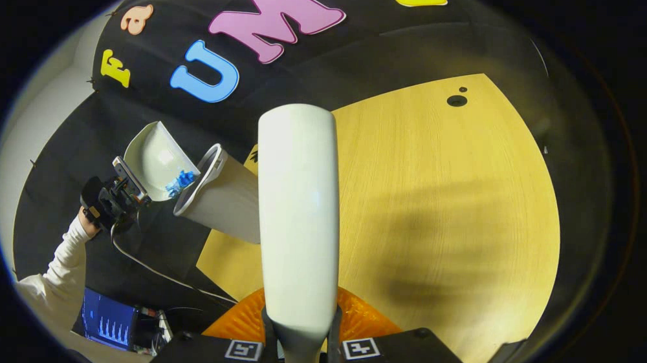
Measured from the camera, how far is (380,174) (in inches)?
18.24

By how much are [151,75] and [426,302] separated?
132.9cm

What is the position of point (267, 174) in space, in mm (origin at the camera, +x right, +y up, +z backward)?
(-24, 4, -88)

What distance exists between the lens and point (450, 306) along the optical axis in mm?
208

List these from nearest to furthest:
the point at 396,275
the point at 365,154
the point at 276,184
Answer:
1. the point at 276,184
2. the point at 396,275
3. the point at 365,154

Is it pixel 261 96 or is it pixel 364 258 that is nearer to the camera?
pixel 364 258

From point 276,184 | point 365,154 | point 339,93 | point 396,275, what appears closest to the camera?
point 276,184

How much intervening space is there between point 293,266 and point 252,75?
0.856 m

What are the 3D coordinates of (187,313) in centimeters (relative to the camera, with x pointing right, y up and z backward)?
(-96.3, -108.0, -96.1)

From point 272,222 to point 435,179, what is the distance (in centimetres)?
37.6

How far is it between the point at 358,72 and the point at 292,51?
24.0 cm

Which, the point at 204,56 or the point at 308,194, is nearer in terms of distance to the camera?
the point at 308,194

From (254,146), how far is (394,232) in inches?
39.43

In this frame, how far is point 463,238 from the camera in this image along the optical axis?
0.875 feet

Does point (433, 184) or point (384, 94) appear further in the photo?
point (384, 94)

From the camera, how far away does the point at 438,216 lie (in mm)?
320

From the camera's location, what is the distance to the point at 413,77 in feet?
1.892

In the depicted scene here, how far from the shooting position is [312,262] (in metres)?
0.083

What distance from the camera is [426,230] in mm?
319

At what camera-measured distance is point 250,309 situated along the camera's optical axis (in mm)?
85

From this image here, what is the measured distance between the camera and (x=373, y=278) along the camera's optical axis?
318 millimetres

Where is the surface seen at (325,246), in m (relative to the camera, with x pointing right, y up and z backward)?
(0.001, -0.032, -0.086)

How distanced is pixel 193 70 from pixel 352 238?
37.78 inches
